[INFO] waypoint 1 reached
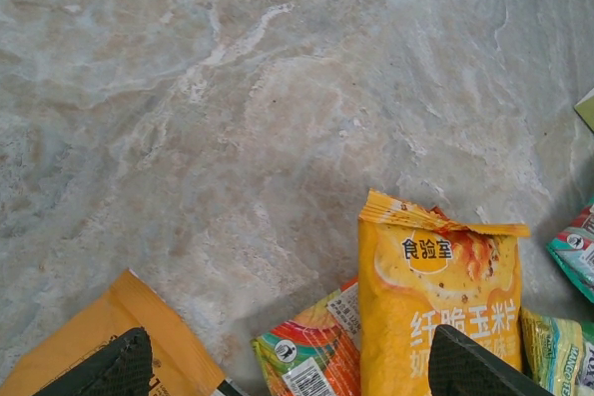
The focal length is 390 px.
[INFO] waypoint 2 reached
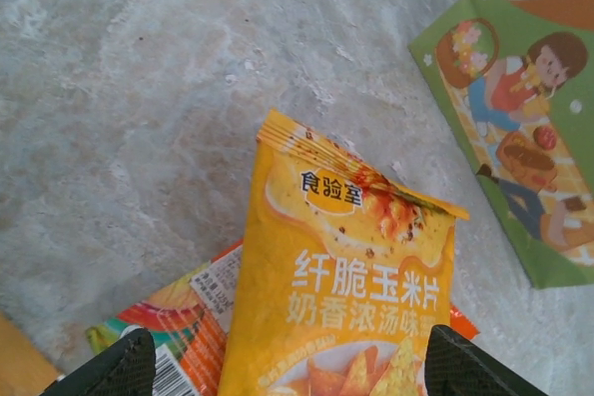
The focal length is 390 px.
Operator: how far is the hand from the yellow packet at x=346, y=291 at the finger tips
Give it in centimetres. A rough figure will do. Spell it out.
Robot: Eight centimetres.
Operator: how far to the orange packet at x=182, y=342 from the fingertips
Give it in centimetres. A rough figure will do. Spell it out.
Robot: Eight centimetres.
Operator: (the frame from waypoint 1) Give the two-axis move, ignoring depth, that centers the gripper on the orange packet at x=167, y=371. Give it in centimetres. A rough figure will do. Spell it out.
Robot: Left by five centimetres; down by seven centimetres.
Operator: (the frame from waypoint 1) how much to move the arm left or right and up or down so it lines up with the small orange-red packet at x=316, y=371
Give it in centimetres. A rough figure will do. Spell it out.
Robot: Right by one centimetre; down by nine centimetres.
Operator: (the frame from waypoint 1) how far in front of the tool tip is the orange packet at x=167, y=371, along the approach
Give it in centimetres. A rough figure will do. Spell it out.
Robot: Five centimetres.
